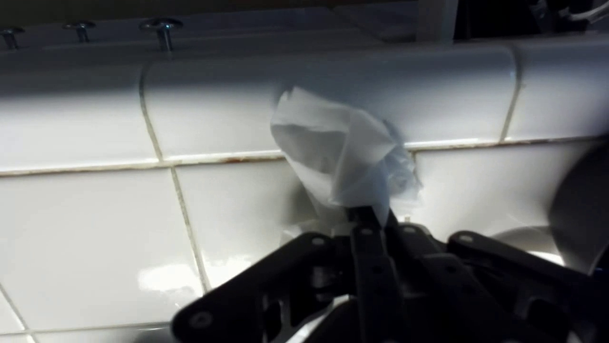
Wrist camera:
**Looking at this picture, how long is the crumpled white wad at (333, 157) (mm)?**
About 70 millimeters

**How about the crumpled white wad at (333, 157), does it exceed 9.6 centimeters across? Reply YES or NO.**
NO

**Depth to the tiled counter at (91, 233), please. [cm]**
About 17.6 centimeters

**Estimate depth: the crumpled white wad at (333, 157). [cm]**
About 14.7 centimeters

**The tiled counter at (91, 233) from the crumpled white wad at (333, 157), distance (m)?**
About 0.129 meters

